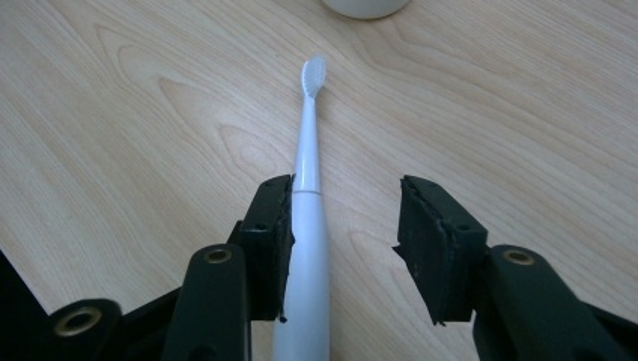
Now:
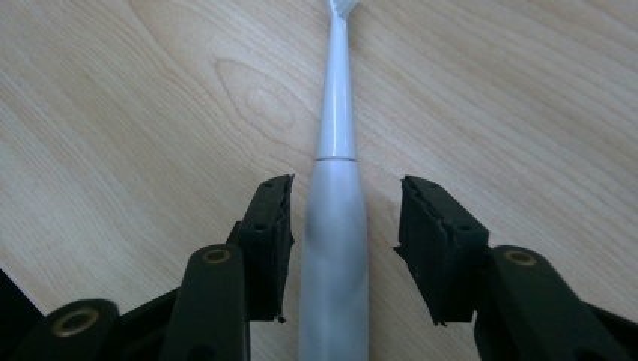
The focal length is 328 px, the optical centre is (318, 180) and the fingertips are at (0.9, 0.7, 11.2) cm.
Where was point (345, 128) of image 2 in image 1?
[313, 171]
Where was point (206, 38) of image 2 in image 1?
[214, 111]
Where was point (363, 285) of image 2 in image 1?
[326, 293]
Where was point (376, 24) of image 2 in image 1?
[338, 102]
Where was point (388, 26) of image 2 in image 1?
[347, 103]
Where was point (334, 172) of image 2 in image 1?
[305, 201]
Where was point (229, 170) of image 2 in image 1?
[225, 206]
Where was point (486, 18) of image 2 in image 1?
[416, 98]
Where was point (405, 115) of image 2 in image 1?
[360, 164]
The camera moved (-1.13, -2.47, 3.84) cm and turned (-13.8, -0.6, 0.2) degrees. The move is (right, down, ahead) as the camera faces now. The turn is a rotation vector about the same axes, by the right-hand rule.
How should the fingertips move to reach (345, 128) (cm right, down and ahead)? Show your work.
In image 1: (313, 171)
Lens distortion: small
Without the rotation = (313, 171) rotated by (13.8, 0.6, -0.2) degrees = (316, 90)
Parallax in y = 90 - 128 = -38 px
Pixels from centre = 90 - 180 = -90 px
Depth = (focal length * move down - pixels from centre * move ahead) / parallax = (328 * (-2.47) - (-90) * 3.84) / (-38) = (-810.16 - (-345.6)) / (-38) = -464.56 / (-38) = 12.2 cm
Right of the camera = (x - centre x) * depth / focal length = (345 - 318) * 12.2 / 328 = 1.0 cm
Down from the camera = (y - centre y) * depth / focal length = (128 - 180) * 12.2 / 328 = -1.9 cm
Offset = (right, down, depth) - fingertips = (1.0, -1.9, 12.2) - (0.9, 0.7, 11.2) = (0.1, -2.6, 1.0) cm
Would closing now pinch that exact spot? no
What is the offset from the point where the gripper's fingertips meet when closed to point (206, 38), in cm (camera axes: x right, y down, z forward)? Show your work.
In image 1: (214, 111)
Lens distortion: small
Without the rotation = (214, 111) rotated by (13.8, 0.6, -0.2) degrees = (209, 23)
Parallax in y = 23 - 38 = -15 px
Pixels from centre = 23 - 180 = -157 px
Depth = (focal length * move down - pixels from centre * move ahead) / parallax = (328 * (-2.47) - (-157) * 3.84) / (-15) = (-810.16 - (-602.88)) / (-15) = -207.28 / (-15) = 13.8 cm
Right of the camera = (x - centre x) * depth / focal length = (206 - 318) * 13.8 / 328 = -4.7 cm
Down from the camera = (y - centre y) * depth / focal length = (38 - 180) * 13.8 / 328 = -6.0 cm
Offset = (right, down, depth) - fingertips = (-4.7, -6.0, 13.8) - (0.9, 0.7, 11.2) = (-5.6, -6.7, 2.6) cm
Would closing now pinch that exact spot? no
